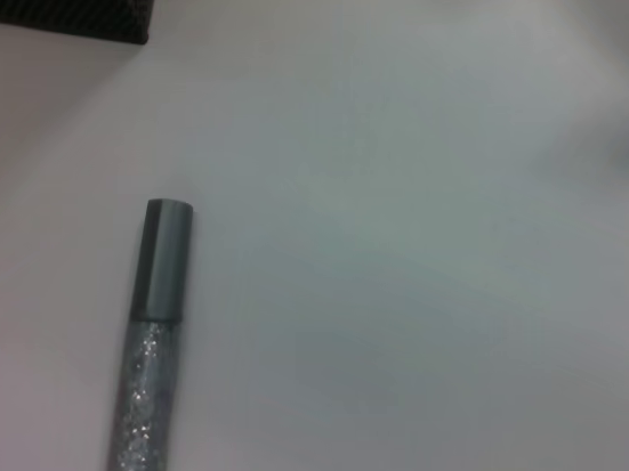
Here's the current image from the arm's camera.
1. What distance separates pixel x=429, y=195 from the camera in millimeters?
205 mm
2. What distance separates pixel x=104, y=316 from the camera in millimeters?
195 mm
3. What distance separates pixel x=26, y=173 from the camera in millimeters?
200 mm
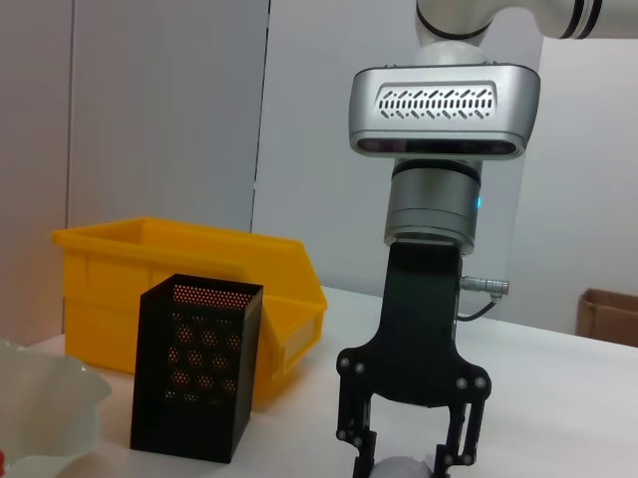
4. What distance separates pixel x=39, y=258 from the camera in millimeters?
584 mm
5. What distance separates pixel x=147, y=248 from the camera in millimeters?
506 mm
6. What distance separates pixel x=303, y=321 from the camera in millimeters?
551 mm
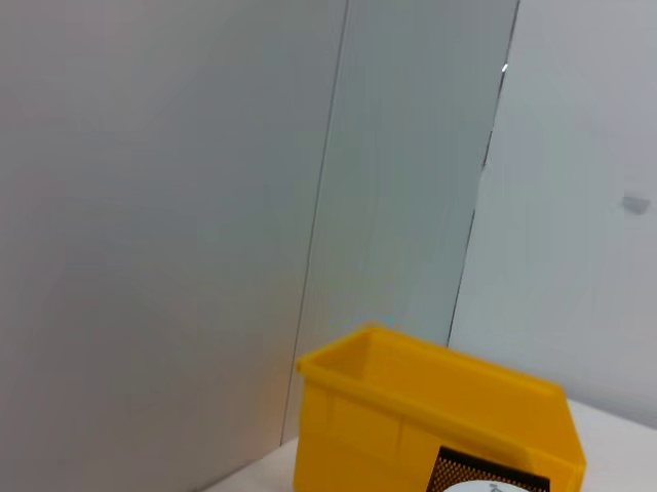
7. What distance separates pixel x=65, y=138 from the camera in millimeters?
353 mm
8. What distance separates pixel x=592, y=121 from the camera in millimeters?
818 mm
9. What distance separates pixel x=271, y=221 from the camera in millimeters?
516 mm
